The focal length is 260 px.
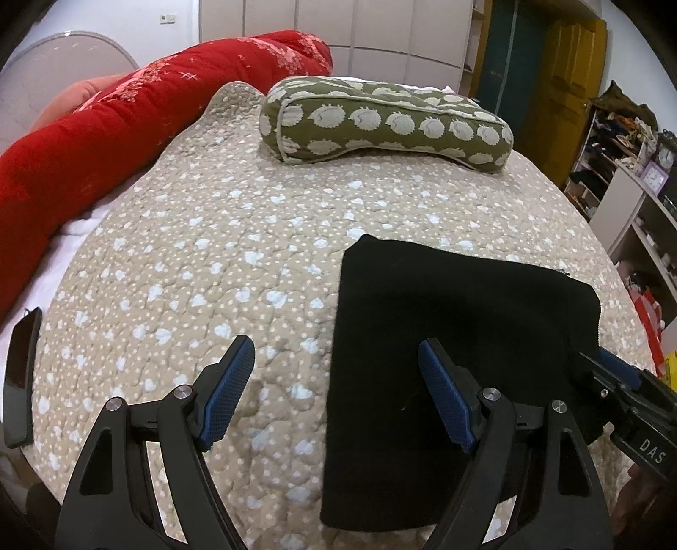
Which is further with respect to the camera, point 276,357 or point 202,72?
point 202,72

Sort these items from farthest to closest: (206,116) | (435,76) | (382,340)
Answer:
(435,76)
(206,116)
(382,340)

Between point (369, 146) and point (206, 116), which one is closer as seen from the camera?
point (369, 146)

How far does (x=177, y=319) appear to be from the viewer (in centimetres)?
17.2

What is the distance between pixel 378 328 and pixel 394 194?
8.48 inches

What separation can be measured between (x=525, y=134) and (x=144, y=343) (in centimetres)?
361.1

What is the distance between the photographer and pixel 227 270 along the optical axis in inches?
8.06

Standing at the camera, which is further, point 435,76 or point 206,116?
point 435,76

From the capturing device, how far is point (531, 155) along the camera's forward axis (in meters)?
2.09

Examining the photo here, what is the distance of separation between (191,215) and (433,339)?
272mm

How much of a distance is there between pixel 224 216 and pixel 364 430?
245 mm

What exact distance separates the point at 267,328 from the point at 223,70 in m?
0.56

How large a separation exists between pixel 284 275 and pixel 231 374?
120mm

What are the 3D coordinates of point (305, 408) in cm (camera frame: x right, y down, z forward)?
(-1.8, 7.8, 14.0)

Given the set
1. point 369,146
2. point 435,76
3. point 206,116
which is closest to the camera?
point 369,146

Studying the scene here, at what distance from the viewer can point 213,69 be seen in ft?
1.22

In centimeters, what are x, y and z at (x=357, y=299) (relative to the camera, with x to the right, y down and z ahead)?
(1.1, 1.2, 13.4)

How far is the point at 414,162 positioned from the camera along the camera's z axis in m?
0.36

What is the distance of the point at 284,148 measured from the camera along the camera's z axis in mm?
328

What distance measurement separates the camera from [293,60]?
2.080 feet

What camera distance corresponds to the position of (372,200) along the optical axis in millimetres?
283

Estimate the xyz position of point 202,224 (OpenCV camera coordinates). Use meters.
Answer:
(-0.141, -0.055, 0.248)

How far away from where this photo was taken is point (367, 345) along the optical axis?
0.397 ft
